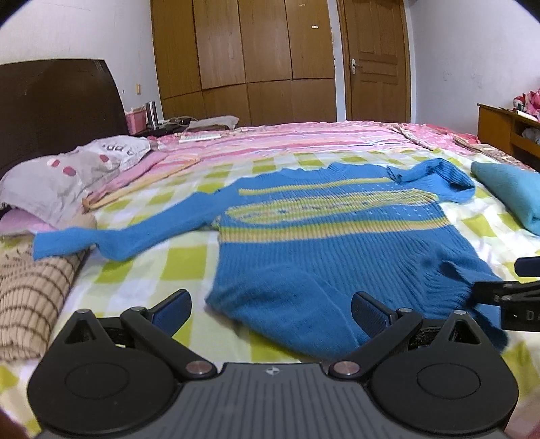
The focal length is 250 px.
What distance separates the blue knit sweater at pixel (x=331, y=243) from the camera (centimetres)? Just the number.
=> 29.9
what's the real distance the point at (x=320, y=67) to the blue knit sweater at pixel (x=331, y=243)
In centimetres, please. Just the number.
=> 233.0
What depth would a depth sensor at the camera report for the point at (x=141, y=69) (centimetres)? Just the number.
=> 158.7
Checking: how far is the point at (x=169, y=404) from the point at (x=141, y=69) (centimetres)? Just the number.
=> 238.0
